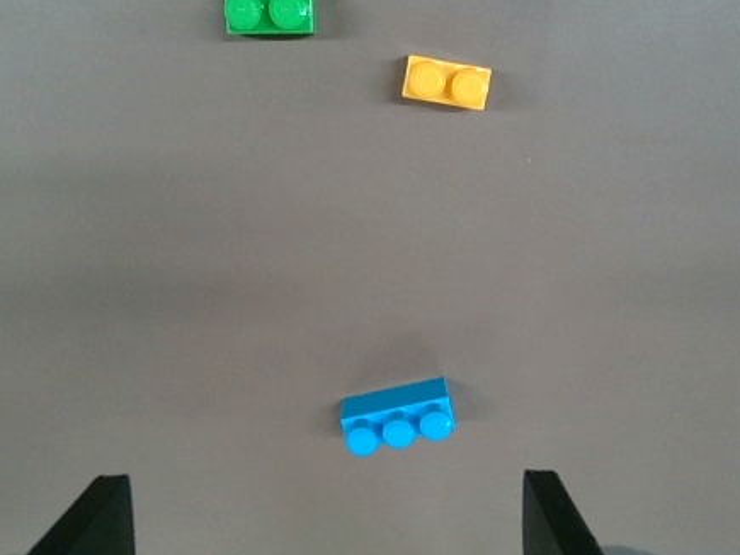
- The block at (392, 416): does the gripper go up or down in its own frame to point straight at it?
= down
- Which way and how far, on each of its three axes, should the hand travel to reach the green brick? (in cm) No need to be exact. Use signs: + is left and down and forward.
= (7, -19, 31)
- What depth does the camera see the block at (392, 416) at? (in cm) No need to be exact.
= 56
